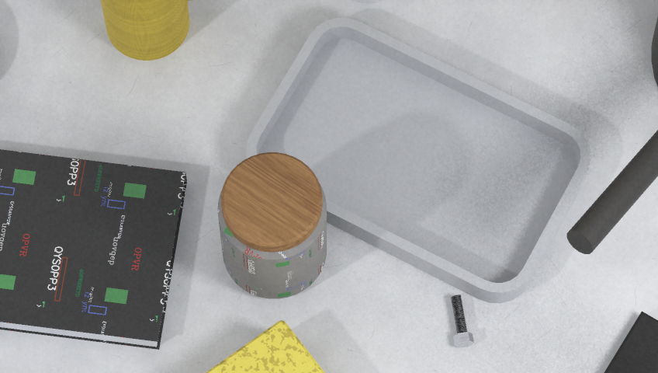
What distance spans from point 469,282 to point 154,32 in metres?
0.303

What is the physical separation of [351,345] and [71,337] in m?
0.206

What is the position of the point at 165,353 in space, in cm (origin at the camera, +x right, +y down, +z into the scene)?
(-12.0, 12.2, 172.7)

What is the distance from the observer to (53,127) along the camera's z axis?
1.794 m

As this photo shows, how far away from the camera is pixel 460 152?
5.852 ft

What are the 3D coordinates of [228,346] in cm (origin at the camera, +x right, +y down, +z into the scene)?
(-7.4, 11.8, 172.9)

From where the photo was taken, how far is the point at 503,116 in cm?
179.5

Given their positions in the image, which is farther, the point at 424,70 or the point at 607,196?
the point at 424,70

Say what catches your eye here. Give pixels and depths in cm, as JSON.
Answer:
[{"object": "jar", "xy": [273, 225], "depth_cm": 164.7}, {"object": "tray", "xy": [425, 158], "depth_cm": 178.2}]

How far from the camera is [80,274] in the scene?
172.9 cm

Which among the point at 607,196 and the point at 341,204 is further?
the point at 341,204

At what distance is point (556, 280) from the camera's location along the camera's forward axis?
174.9 centimetres

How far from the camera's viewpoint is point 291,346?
1.692 m

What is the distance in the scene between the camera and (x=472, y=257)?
1752mm

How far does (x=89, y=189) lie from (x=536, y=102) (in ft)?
1.139

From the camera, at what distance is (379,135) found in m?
1.789

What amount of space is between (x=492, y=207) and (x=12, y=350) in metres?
0.373

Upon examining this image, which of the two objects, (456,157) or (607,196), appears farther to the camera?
(456,157)
